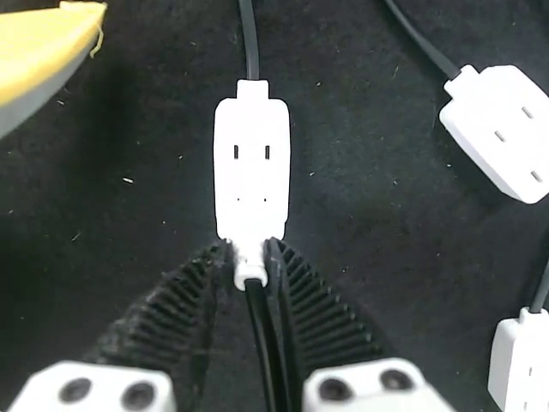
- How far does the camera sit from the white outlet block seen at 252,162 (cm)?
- 14.7 cm
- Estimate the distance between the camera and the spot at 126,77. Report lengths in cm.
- 15.4 cm
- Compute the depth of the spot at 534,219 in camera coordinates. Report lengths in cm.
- 17.4 cm
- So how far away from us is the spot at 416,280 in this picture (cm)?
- 18.7 cm
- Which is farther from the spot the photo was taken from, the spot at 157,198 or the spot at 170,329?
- The spot at 157,198
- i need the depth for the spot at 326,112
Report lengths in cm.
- 15.8 cm
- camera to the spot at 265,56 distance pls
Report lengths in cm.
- 15.0 cm
